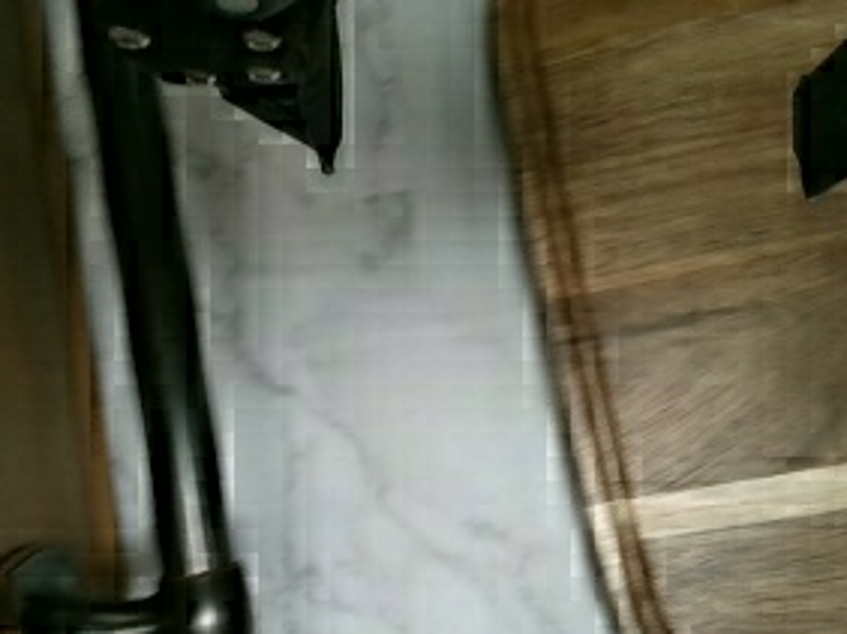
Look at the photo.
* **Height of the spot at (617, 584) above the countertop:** 1.6 cm
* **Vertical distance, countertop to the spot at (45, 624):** 9.3 cm
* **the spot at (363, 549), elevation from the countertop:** 0.0 cm
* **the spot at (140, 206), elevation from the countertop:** 8.2 cm
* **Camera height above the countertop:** 33.7 cm
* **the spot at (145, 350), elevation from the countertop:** 8.1 cm
